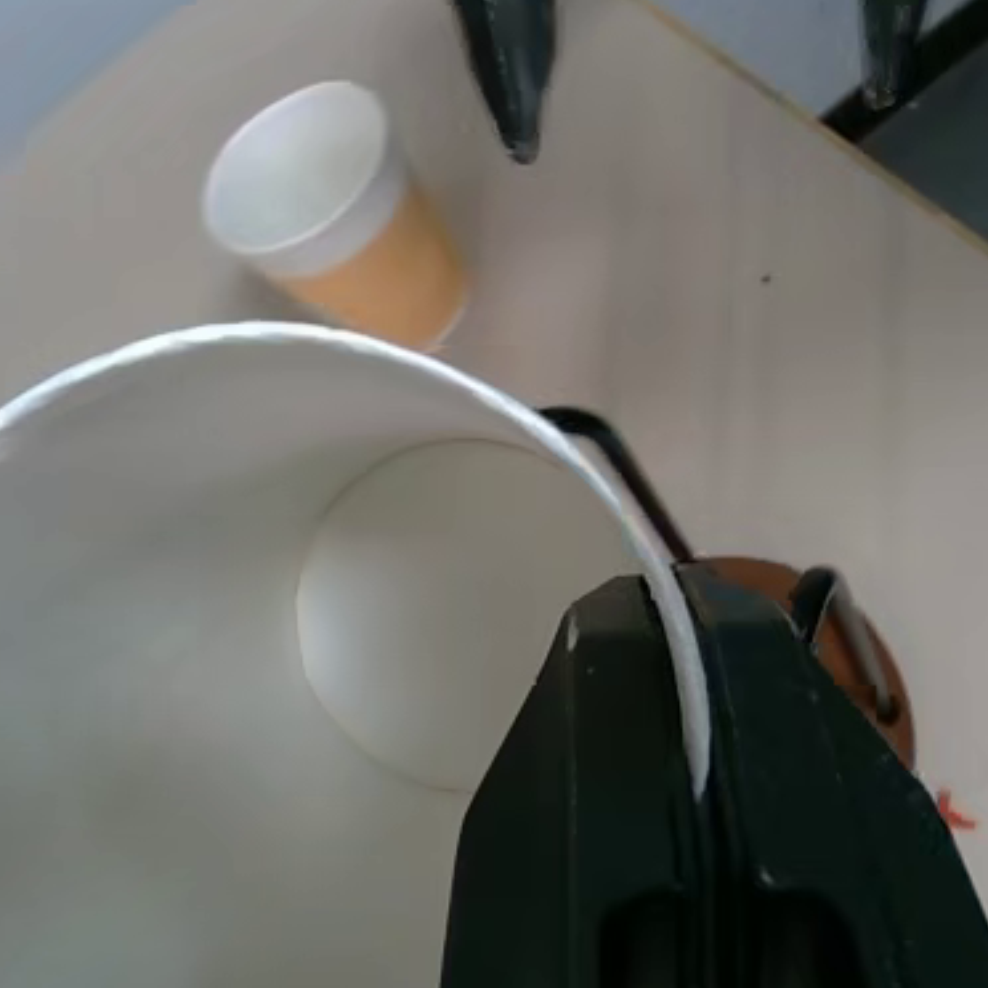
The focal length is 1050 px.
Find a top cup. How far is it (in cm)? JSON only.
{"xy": [338, 232], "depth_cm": 32.1}
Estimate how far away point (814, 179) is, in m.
0.363
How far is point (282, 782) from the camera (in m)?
0.137
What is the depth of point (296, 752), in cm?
14.2
